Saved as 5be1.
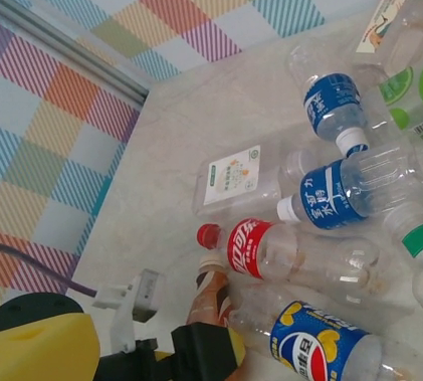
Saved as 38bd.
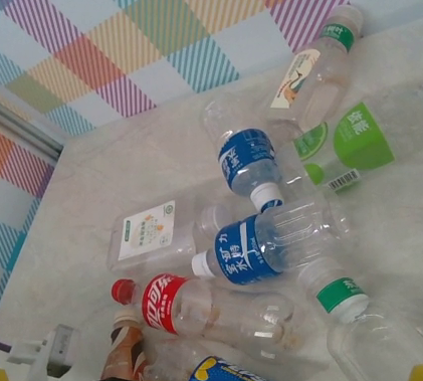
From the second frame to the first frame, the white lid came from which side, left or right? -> left
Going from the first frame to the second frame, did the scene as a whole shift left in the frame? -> yes
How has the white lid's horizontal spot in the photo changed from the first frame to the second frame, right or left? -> left
